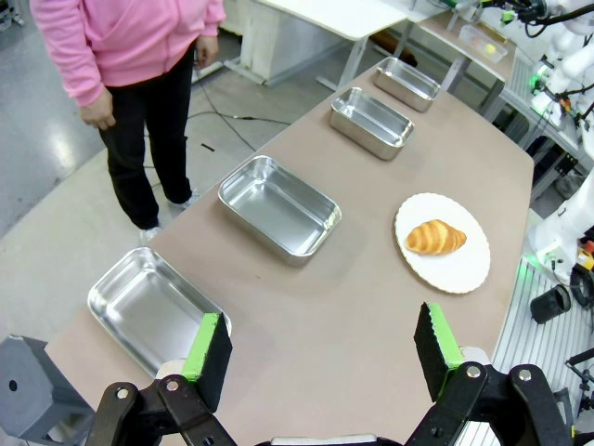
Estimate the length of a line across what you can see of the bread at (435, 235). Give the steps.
Real size: about 6.5 cm
Opposite edges: (435, 219), (435, 255)
Size in pixels = 255 - 219 = 36 px
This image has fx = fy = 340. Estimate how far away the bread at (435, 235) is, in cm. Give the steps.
Depth = focal length * real size / size in pixels = 340 * 6.5 / 36 = 61.4 cm
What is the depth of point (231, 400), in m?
0.41
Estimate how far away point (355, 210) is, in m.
0.63
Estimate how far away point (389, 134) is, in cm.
75.9
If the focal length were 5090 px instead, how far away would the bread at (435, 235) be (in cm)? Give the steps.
Depth = focal length * real size / size in pixels = 5090 * 6.5 / 36 = 919.0 cm
